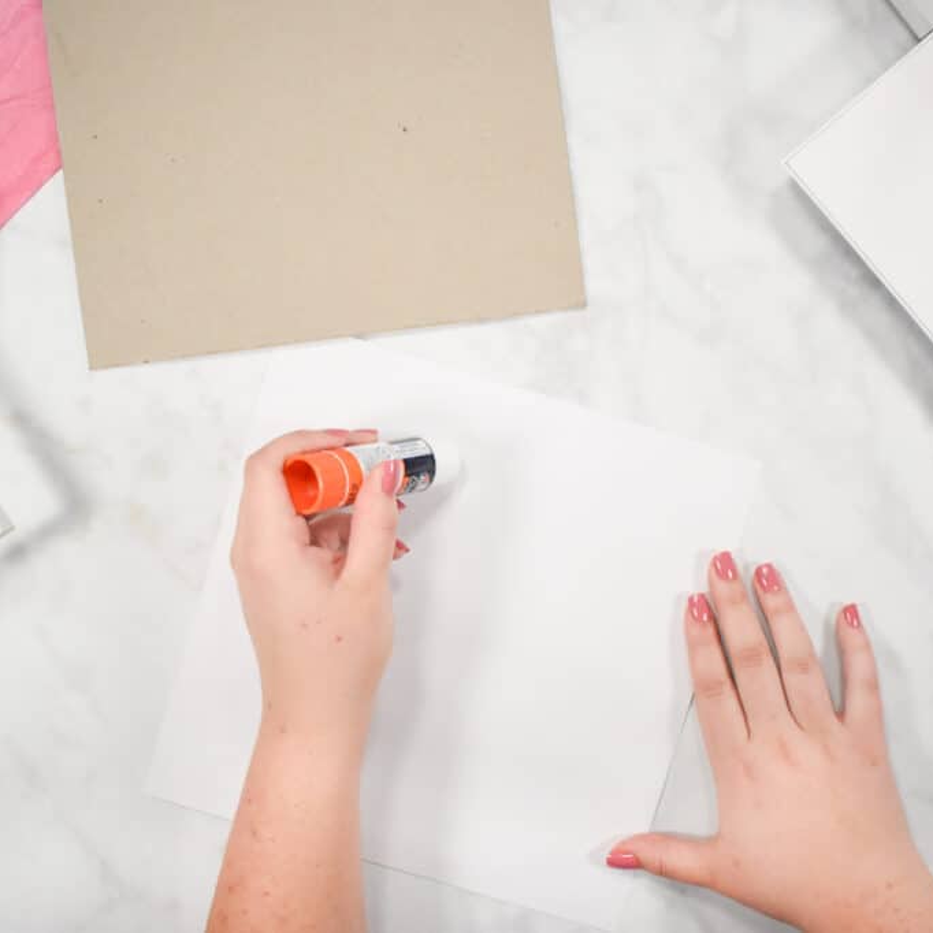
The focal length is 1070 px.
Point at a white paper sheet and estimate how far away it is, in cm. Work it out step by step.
Position in the image: (493, 631)
Opposite edges: (422, 874), (552, 400)
Span in pixels = sqrt((552 - 422)^2 + (874 - 400)^2) = 492 px
True span ≈ 24.3 cm
Distance = focal length * true span / span in pixels = 1070 * 24.3 / 492 = 52.8 cm
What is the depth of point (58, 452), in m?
0.539
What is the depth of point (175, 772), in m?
0.532
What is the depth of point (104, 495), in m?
0.539
